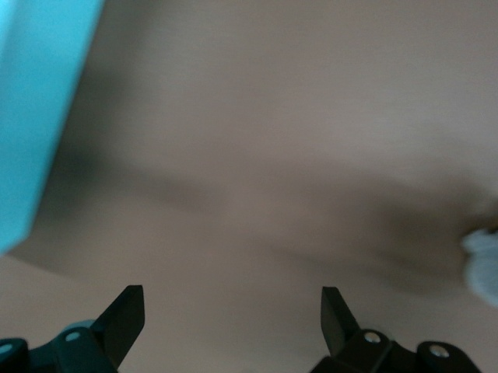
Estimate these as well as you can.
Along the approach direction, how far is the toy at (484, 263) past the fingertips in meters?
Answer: 0.14 metres
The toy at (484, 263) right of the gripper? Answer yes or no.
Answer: yes
